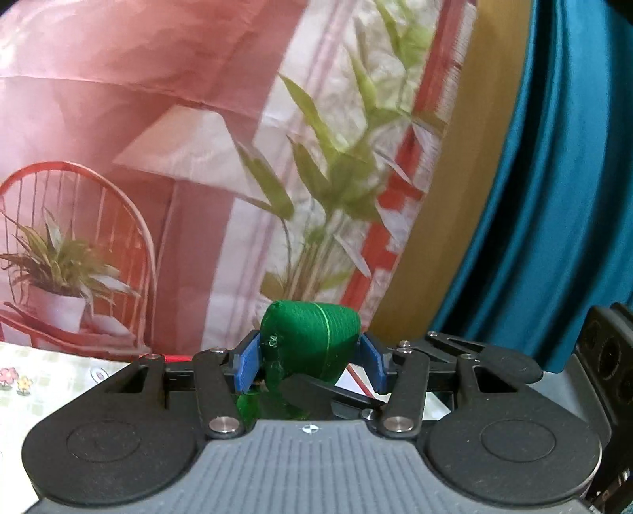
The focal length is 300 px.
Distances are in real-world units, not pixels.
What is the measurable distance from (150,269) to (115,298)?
3.90 inches

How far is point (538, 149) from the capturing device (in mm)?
576

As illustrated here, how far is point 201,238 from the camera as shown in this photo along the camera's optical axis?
0.491 m

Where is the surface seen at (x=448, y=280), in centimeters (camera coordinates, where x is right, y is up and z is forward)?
(39.0, -3.8, 77.6)

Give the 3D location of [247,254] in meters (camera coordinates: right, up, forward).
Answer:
(-0.115, 0.023, 0.533)

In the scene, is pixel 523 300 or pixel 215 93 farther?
pixel 523 300

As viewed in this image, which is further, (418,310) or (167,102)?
(418,310)

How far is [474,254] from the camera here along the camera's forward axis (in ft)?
2.393

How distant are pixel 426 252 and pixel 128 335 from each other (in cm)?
71.0

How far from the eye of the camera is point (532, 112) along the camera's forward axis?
578 millimetres

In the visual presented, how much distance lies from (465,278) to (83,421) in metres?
0.856

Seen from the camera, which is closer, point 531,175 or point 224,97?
point 224,97

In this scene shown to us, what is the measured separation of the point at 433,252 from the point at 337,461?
2.405 feet

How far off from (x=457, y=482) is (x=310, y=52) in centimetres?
55.6

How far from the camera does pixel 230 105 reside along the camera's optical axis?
414 mm

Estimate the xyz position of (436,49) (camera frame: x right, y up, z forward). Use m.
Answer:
(0.276, 0.477, 0.472)

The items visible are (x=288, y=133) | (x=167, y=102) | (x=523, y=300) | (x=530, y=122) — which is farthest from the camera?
(x=530, y=122)

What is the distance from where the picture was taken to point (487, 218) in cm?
69.9

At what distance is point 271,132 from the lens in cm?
45.6

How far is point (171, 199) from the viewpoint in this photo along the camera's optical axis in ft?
1.463

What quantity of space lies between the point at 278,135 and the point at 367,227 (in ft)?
0.840

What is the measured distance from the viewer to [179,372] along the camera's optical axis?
0.294 ft

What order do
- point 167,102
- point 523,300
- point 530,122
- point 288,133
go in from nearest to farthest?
point 167,102, point 288,133, point 523,300, point 530,122
